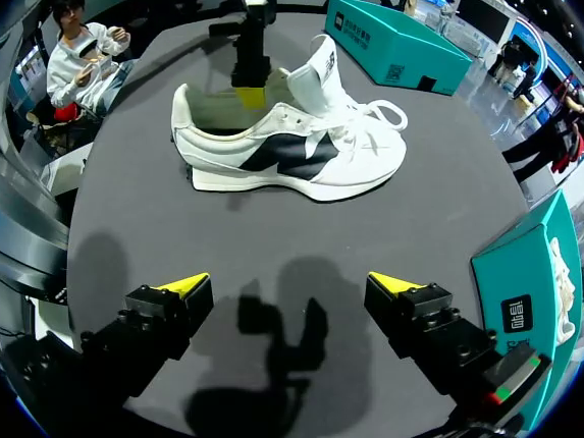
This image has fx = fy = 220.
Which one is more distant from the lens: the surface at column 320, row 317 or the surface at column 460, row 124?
That would be the surface at column 460, row 124.
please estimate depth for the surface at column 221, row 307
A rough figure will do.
Maybe 21 cm.
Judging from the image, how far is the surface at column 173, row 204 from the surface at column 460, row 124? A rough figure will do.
Just about 61 cm.
